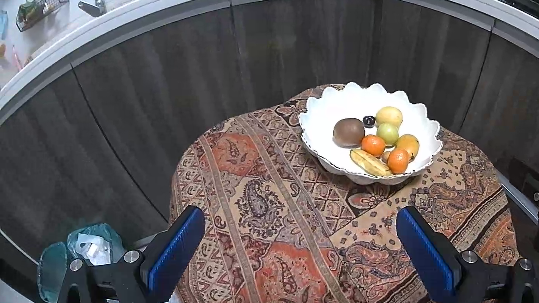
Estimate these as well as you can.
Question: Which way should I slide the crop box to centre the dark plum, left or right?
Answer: Right.

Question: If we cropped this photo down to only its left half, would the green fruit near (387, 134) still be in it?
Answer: No.

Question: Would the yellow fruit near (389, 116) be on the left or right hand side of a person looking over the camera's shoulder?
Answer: Right.

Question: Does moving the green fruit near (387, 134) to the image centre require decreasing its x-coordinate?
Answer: Yes.

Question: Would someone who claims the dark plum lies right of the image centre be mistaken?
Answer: No.

